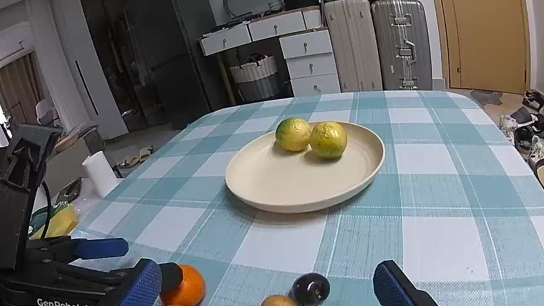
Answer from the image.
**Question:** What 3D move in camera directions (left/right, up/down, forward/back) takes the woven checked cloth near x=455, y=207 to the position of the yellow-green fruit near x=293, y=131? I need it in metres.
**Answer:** left by 0.164m; up by 0.104m; forward by 0.143m

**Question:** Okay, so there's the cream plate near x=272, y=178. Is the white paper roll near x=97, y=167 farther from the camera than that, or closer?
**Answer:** farther

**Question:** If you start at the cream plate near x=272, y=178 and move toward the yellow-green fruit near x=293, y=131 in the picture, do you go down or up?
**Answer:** up

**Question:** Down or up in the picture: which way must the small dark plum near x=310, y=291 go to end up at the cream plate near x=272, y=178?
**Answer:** up

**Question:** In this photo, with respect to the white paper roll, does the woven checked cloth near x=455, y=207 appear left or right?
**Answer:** right

